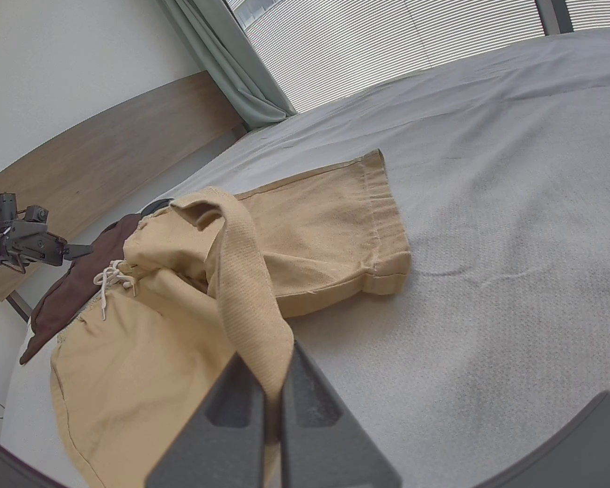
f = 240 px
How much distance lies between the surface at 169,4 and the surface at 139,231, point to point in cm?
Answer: 139.7cm
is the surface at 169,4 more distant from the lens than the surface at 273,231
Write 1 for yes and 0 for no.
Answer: 1
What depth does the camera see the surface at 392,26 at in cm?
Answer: 74.6cm
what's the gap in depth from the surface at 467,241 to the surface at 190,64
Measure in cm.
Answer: 91.5cm
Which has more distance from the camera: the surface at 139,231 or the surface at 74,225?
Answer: The surface at 74,225
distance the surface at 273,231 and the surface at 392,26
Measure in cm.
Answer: 109.0cm
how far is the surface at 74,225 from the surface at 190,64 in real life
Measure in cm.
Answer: 108.3cm
